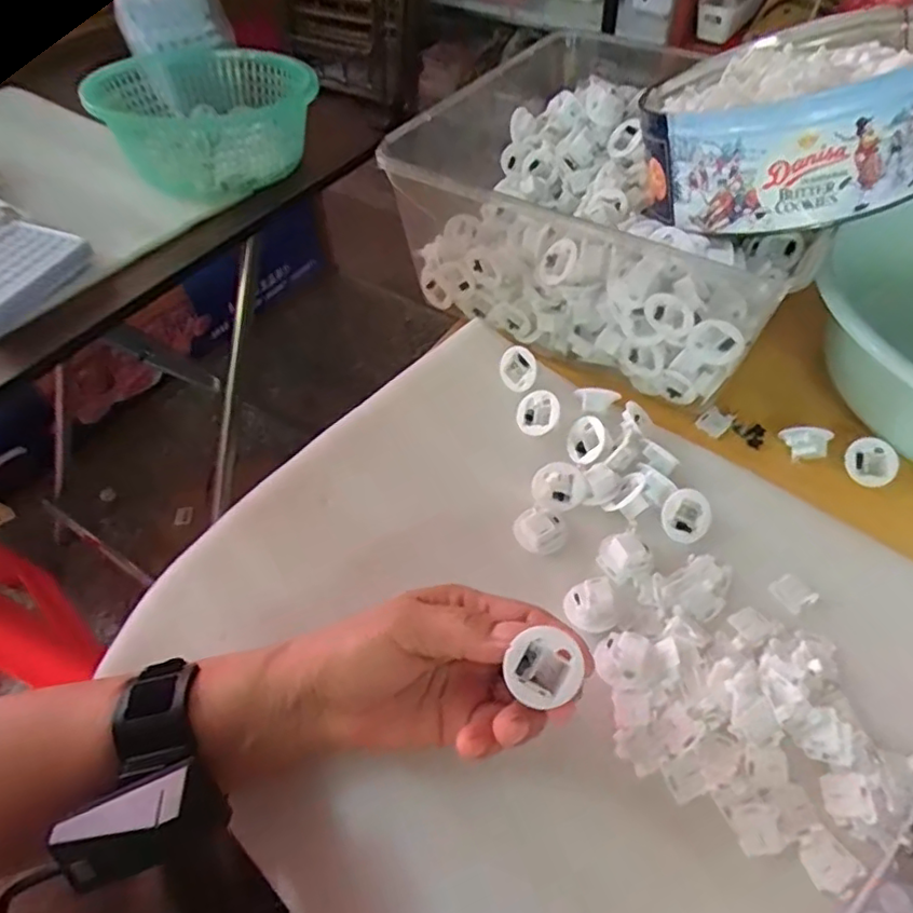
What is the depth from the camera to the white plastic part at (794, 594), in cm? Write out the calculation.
Edges: (777, 578), (809, 607)
Actual size across the view ≈ 2.5 cm
Apparent size = sqrt((809 - 777)^2 + (607 - 578)^2) = 43 px
Focal length ≈ 630 px
Distance = focal length * actual size / apparent size = 630 * 2.5 / 43 = 36.6 cm
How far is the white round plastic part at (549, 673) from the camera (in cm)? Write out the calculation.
Edges: (543, 625), (543, 711)
Actual size across the view ≈ 3.7 cm
Apparent size = 711 - 625 = 86 px
Distance = focal length * actual size / apparent size = 630 * 3.7 / 86 = 27.1 cm
